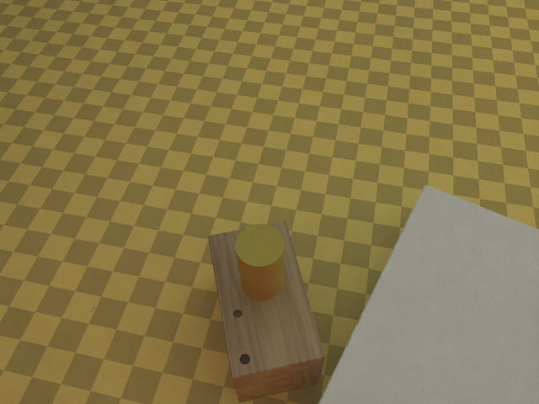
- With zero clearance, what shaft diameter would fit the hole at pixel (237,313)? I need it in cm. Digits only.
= 0.5
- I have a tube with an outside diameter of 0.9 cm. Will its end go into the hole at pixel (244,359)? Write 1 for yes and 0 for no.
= 0
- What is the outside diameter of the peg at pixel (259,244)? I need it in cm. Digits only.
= 2.5
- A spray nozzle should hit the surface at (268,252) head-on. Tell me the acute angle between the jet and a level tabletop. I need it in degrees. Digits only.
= 90
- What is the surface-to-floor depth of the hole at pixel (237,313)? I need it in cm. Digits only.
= 0.4
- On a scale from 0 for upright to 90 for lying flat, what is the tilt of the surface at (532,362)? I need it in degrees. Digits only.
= 90
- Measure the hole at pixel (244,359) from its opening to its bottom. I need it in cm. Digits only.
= 0.7
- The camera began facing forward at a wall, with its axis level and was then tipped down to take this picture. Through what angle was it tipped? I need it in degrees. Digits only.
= 54
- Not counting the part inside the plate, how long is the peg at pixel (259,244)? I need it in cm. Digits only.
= 4.1
